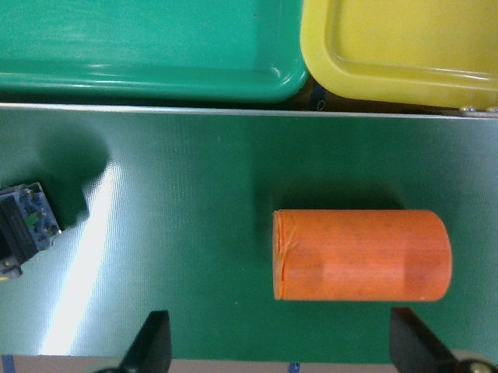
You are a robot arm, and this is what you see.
How much should the hand move in the plane at right angles to the fingers to point right at the plain orange cylinder at (334,254) in m?
Answer:
0.028 m to the right, then 0.024 m up
What's the forward offset of the plain orange cylinder at (334,254) from the fingertips along the tool axis in m?
Answer:
0.013 m
